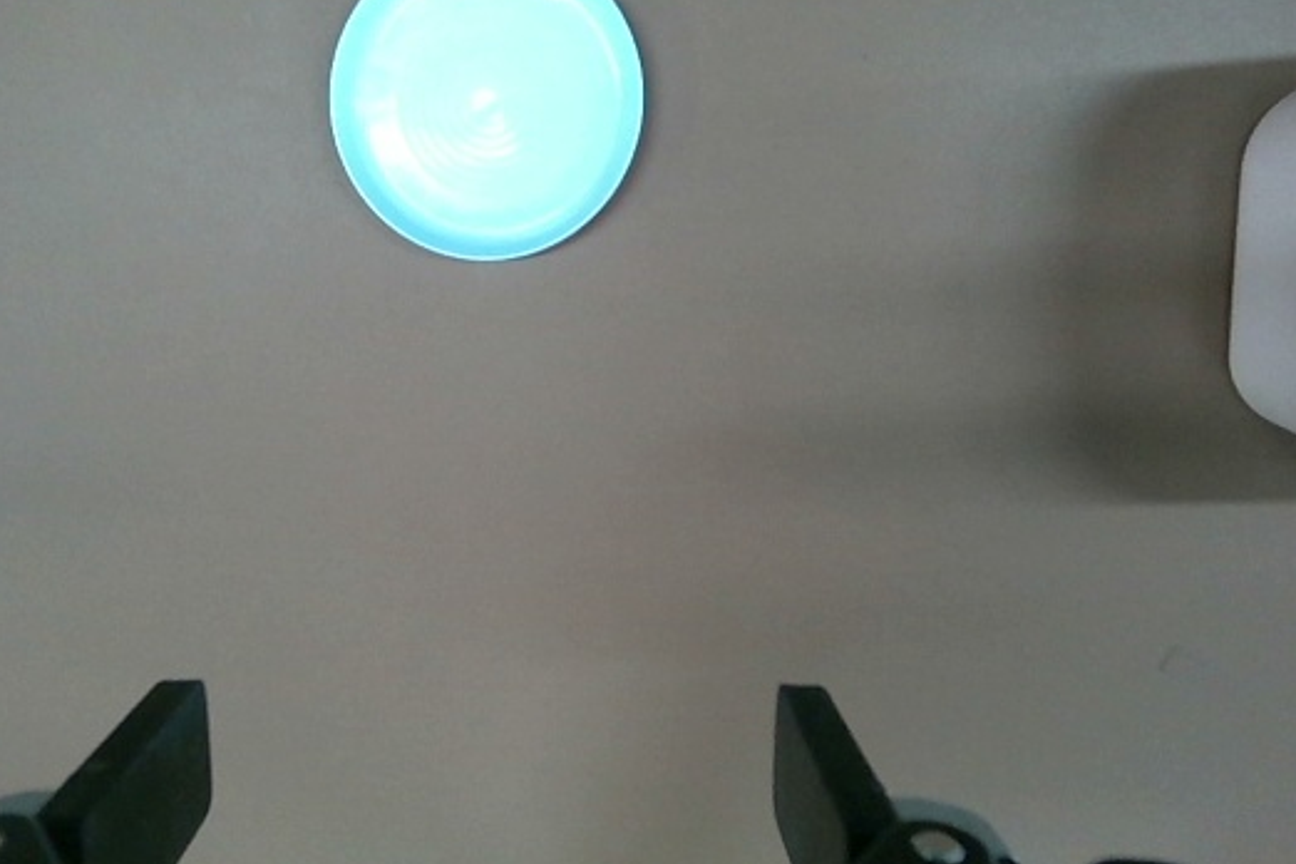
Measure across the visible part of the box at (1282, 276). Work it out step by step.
True size ~ 17.6 cm
Opposite edges: (1282, 100), (1282, 428)
Apparent size = 428 - 100 = 328 px
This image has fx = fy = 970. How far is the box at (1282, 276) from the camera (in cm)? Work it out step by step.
Distance from the camera = focal length * true size / apparent size = 970 * 17.6 / 328 = 52.0 cm
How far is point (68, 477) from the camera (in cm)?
64.6
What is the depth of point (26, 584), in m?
0.663
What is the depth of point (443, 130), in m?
0.578
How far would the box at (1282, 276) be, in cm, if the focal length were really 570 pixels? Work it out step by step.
Distance from the camera = focal length * true size / apparent size = 570 * 17.6 / 328 = 30.6 cm
